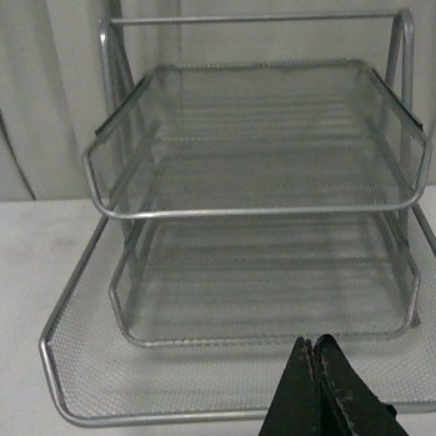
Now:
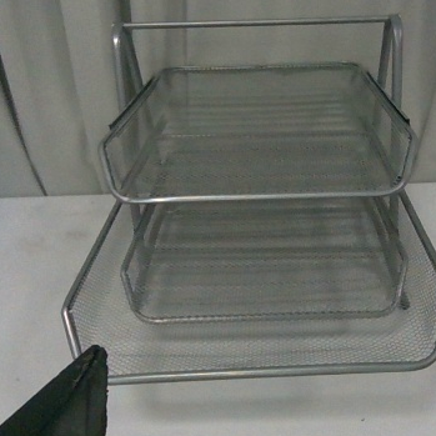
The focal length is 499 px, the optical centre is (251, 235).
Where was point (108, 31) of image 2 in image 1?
[95, 28]
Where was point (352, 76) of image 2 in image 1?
[358, 75]
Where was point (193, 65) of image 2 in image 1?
[188, 63]
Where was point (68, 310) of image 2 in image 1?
[46, 342]
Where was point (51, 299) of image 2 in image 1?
[37, 314]
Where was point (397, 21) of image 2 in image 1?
[408, 16]
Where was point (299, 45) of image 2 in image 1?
[300, 42]
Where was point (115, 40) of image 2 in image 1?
[102, 37]
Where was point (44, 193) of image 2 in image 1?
[33, 197]
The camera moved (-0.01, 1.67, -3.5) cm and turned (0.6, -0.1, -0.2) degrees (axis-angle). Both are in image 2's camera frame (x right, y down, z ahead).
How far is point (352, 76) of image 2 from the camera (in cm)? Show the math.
Match in image 1: (358, 75)
Lens distortion: small
Without the rotation = (358, 75) rotated by (-0.6, 0.1, 0.2) degrees = (359, 81)
Disparity in x = 359 − 352 = 7 px, too small to triangulate
Depth ≈ 66.0 cm
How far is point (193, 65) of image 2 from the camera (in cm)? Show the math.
Match in image 1: (188, 63)
Lens distortion: small
Without the rotation = (188, 63) rotated by (-0.6, 0.1, 0.2) degrees = (190, 69)
Disparity in y = 69 − 65 = 4 px, too small to triangulate
Depth ≈ 64.7 cm
